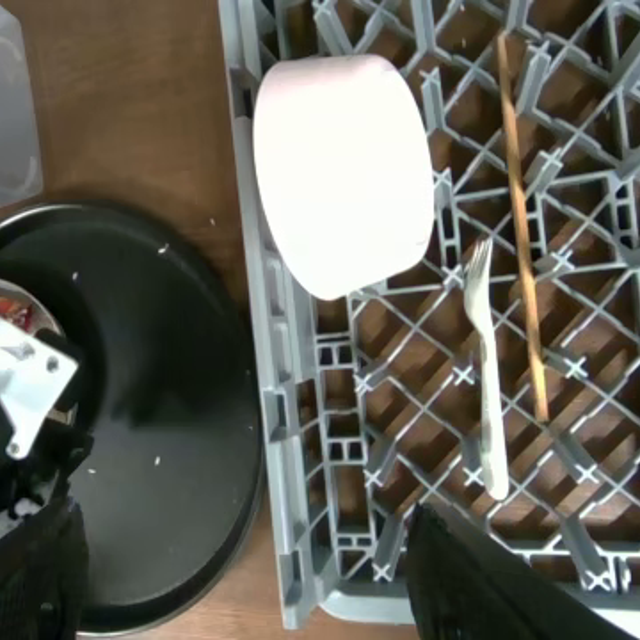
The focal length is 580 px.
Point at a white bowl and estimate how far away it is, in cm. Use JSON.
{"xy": [344, 169], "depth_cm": 23.8}
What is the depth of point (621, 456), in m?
0.353
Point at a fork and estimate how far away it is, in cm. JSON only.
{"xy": [488, 392], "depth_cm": 35.7}
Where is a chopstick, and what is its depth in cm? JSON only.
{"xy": [520, 212], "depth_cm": 35.8}
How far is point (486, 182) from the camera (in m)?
0.372
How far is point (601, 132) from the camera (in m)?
0.350
